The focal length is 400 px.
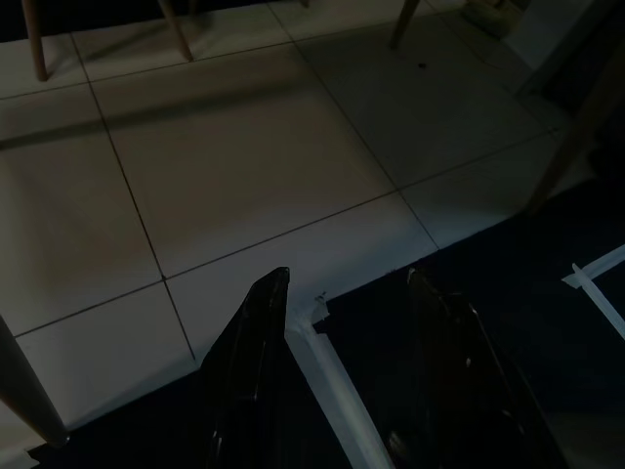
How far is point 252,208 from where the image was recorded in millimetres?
869

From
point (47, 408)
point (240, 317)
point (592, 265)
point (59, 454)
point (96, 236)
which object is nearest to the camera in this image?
point (240, 317)

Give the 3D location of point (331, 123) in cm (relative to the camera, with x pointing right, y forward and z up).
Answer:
(4.5, 102.8, 27.6)

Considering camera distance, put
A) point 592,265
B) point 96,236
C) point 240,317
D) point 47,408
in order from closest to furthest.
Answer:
point 240,317 → point 47,408 → point 96,236 → point 592,265

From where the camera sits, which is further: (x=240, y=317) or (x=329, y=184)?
(x=329, y=184)

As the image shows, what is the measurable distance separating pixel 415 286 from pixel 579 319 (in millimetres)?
945

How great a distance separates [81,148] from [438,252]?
32.36 inches

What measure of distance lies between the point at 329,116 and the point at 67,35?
0.703 metres

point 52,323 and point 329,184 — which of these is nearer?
point 52,323

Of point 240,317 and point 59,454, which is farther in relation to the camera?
point 59,454

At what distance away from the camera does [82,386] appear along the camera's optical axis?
2.084ft

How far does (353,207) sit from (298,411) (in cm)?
45.0

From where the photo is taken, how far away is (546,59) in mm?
1114

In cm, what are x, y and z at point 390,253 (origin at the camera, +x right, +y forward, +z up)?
(16.6, 86.7, -5.1)

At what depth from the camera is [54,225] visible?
78.5 centimetres

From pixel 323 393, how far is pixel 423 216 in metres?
0.465

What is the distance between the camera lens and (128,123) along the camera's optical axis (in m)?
0.916

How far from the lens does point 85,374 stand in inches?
25.43

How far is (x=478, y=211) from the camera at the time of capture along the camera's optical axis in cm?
96.3

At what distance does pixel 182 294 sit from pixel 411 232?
0.510 meters

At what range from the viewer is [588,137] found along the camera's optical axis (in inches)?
30.60

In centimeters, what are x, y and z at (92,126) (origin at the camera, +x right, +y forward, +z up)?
(-50.2, 89.6, 23.5)

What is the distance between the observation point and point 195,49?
107.7 cm
